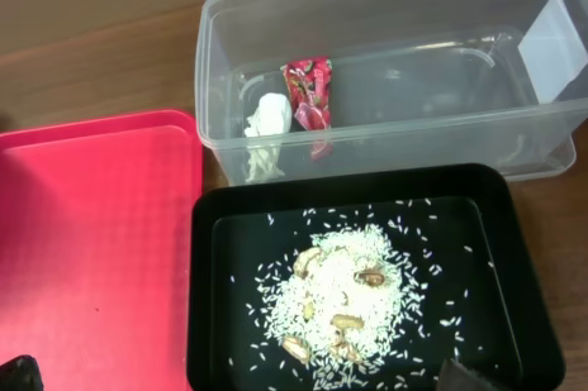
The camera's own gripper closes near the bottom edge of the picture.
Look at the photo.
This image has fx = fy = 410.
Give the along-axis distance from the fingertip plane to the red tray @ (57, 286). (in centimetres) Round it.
28 cm

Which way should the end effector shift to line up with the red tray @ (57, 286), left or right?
Left

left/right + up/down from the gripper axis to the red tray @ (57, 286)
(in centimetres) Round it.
18 cm left, then 16 cm down

